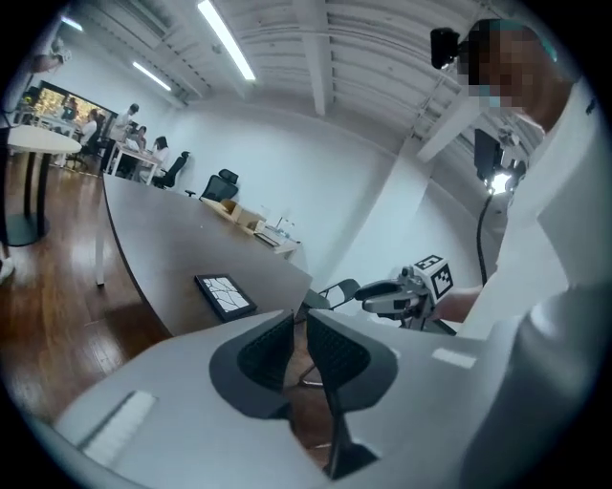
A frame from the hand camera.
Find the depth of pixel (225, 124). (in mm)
approx. 2022 mm
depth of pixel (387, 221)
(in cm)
approx. 143.0 cm
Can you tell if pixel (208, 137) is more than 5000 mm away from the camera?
no
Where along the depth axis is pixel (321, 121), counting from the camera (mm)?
approx. 1684 mm
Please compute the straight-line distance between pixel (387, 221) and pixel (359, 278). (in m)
approx. 0.706 m
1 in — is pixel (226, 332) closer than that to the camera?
no
